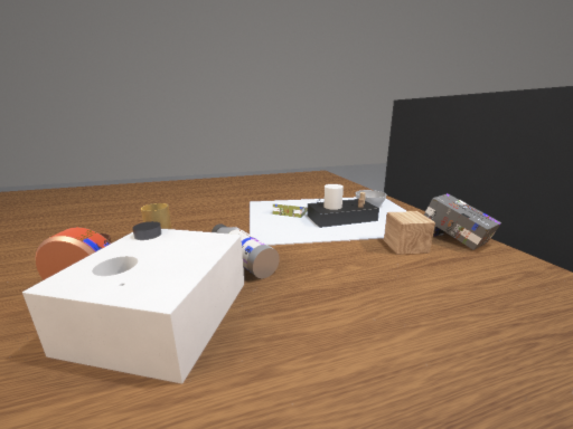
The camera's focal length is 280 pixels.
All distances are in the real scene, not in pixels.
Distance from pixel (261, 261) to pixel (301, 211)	25.2 centimeters
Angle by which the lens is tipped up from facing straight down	71°
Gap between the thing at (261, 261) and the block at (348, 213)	16.1 centimeters
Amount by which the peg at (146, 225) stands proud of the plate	1.3 centimeters
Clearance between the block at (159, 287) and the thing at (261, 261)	1.1 centimeters
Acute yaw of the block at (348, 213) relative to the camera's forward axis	75°
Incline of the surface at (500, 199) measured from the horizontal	90°
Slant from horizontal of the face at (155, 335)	90°
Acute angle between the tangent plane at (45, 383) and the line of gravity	90°
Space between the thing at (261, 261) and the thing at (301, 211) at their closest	15.7 centimeters
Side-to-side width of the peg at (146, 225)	3.2 centimeters
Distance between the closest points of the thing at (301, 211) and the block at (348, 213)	0.8 centimeters
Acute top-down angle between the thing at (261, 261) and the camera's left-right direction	51°
